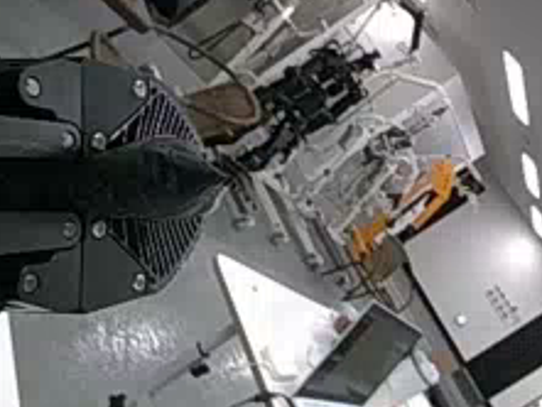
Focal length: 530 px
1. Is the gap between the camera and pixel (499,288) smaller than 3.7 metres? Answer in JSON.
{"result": false}
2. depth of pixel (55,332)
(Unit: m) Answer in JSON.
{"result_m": 1.76}
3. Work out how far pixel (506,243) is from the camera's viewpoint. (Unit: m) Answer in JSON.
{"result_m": 8.12}
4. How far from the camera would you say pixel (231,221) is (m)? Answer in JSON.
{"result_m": 3.59}
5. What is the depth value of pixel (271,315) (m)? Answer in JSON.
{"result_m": 1.19}
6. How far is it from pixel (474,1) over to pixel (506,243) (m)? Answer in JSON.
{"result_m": 4.44}
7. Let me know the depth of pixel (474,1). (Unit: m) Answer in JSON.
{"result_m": 5.08}
